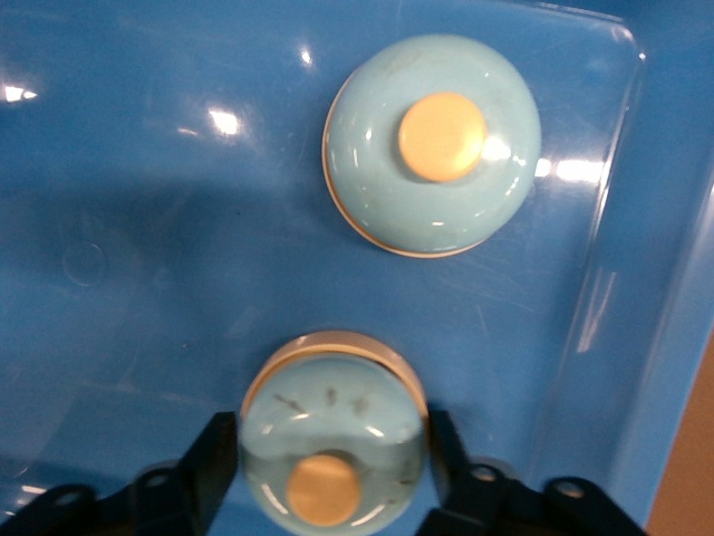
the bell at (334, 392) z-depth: 12.4 cm
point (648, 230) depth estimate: 12.4 cm
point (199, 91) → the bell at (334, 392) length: 10.6 cm
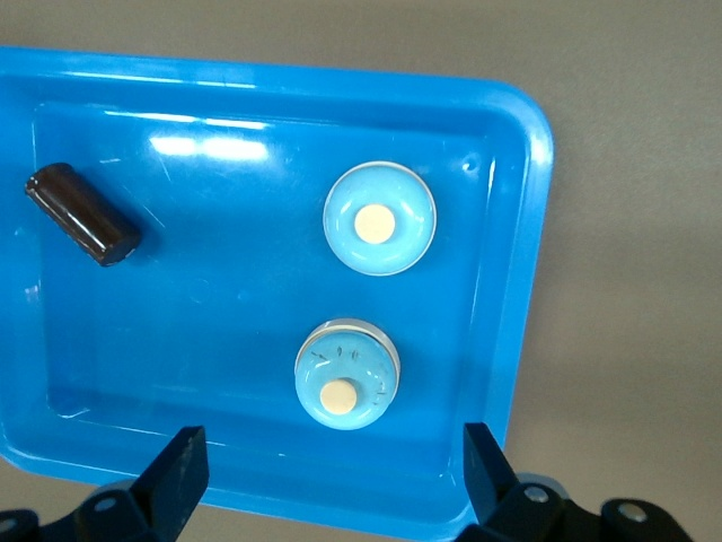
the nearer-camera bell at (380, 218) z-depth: 21.5 cm
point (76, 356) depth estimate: 30.1 cm
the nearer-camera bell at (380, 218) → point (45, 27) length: 24.2 cm
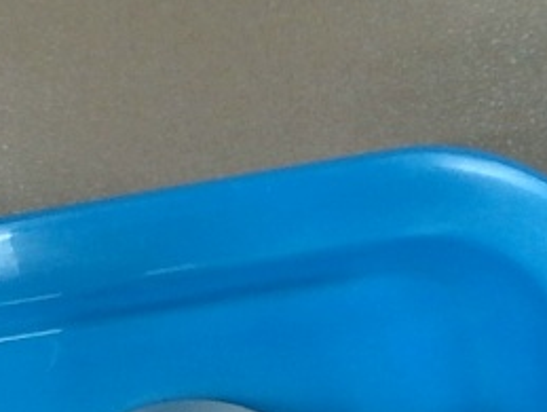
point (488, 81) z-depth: 15.6 cm
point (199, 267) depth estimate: 13.0 cm
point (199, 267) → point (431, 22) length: 6.6 cm
